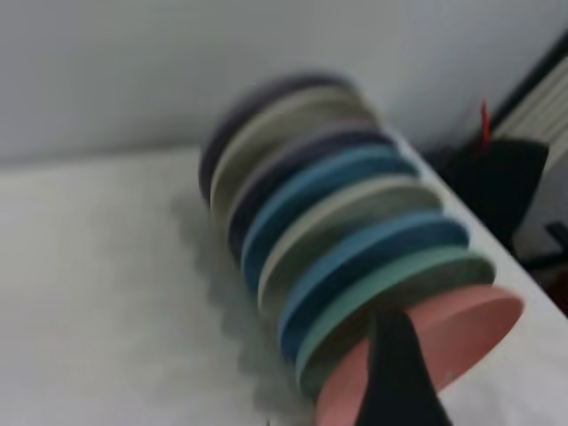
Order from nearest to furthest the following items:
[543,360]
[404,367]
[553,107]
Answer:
[404,367] < [543,360] < [553,107]

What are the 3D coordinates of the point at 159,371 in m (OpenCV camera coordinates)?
(-0.113, 0.132, 0.475)

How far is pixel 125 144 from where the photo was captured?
2.114ft

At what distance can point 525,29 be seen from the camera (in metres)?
0.912

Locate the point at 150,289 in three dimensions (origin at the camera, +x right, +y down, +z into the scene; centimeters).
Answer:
(-13.4, 6.8, 52.5)

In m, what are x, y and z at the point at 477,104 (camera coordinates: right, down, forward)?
(0.362, -0.222, 1.054)

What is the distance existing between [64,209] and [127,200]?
0.213 ft

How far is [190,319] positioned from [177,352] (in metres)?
0.038

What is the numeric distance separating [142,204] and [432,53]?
505mm

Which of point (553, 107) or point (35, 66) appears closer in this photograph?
point (35, 66)

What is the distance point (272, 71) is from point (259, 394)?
0.390 m

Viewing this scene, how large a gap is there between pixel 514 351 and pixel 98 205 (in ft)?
1.743

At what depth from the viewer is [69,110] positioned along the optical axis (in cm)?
57.3

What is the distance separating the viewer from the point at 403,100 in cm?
90.3

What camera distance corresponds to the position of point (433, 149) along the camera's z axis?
1.125 meters

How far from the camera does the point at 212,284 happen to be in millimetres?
557

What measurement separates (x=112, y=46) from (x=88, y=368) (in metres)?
0.304

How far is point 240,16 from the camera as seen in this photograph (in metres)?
0.582

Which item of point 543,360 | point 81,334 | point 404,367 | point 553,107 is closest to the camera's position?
point 404,367

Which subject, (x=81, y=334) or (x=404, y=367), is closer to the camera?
(x=404, y=367)

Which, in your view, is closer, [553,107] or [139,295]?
[139,295]

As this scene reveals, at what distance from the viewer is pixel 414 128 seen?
3.294ft

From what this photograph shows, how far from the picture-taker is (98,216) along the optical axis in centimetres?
55.3
